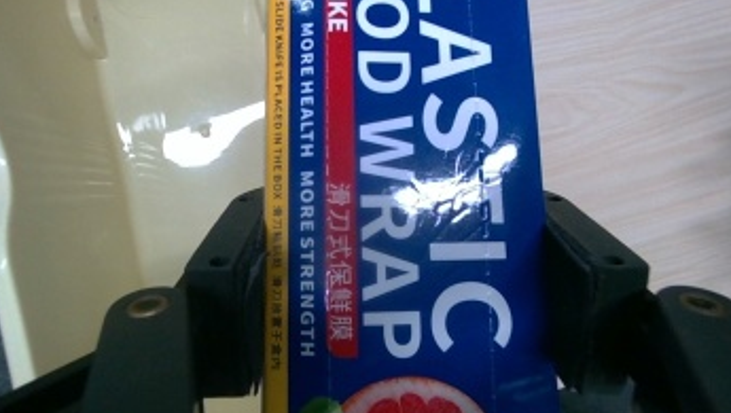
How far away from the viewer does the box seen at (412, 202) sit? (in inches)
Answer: 3.4
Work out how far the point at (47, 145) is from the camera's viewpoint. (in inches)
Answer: 10.0
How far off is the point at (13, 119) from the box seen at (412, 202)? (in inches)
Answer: 9.4
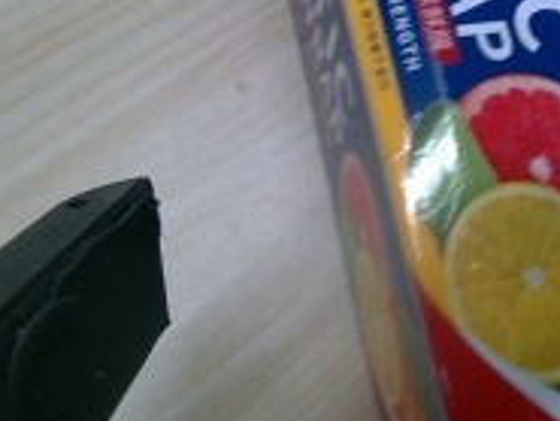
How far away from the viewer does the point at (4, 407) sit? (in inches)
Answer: 2.7
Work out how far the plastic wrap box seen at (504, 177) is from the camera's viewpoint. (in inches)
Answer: 4.2
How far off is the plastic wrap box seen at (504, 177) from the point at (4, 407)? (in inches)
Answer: 3.0
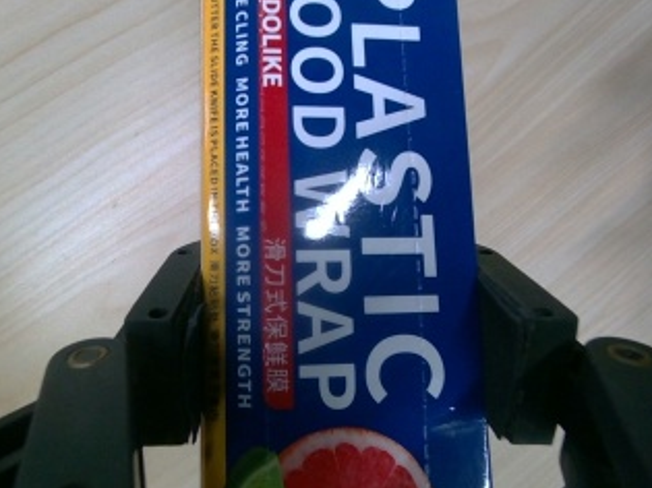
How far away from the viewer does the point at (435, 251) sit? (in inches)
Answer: 3.5
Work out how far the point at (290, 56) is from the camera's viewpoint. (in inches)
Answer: 3.6
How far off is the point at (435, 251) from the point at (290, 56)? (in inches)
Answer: 1.9
